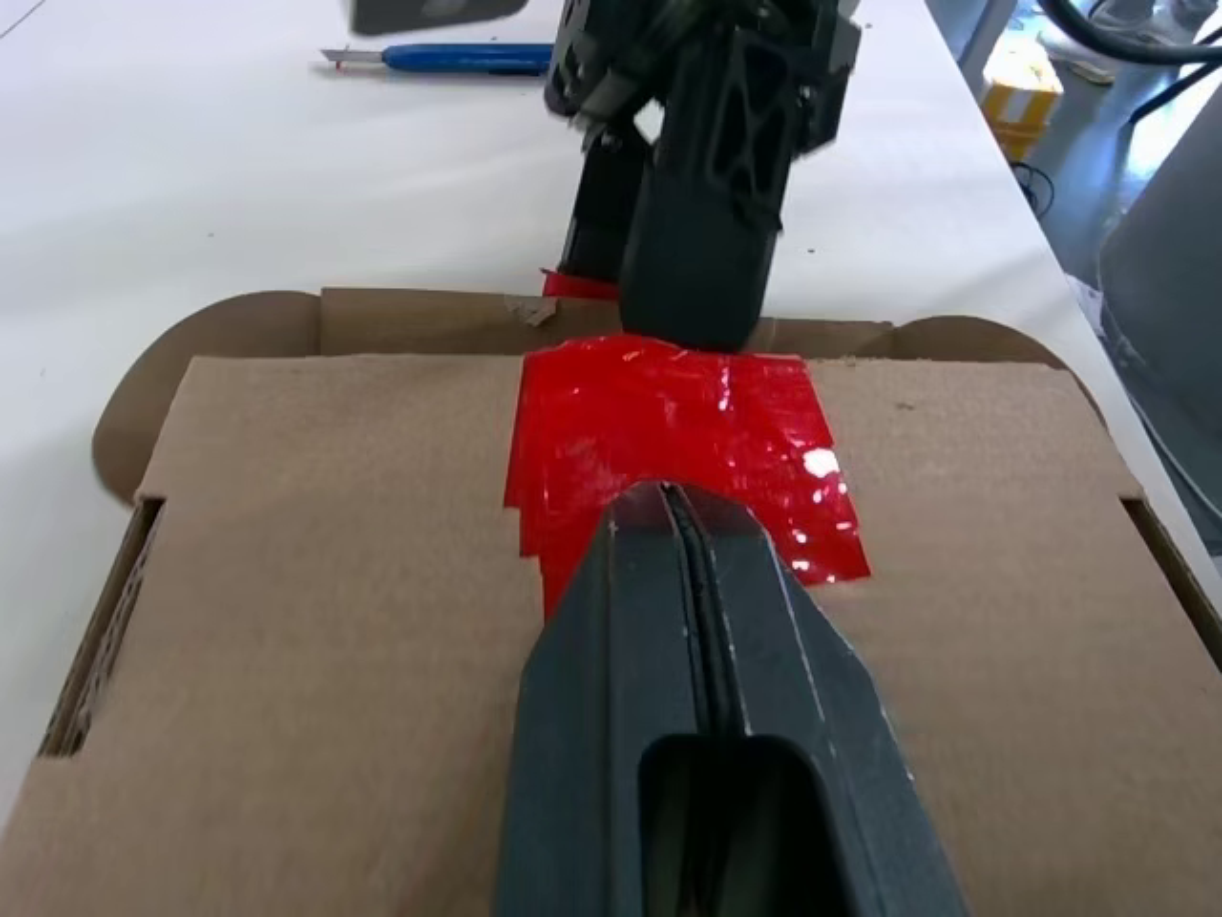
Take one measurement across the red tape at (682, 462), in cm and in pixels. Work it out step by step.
Real span: about 5.1 cm
Endpoints: (506, 484), (831, 445)
Span in the image = sqrt((831 - 506)^2 + (484 - 445)^2) = 327 px
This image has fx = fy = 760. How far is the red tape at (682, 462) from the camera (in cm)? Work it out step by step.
Distance from the camera = focal length * real span / span in the image = 760 * 5.1 / 327 = 11.9 cm
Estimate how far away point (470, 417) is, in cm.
11.7
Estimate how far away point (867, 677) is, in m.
0.065
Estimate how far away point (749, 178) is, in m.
0.140
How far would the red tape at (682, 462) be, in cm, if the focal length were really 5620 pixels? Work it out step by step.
Distance from the camera = focal length * real span / span in the image = 5620 * 5.1 / 327 = 87.7 cm
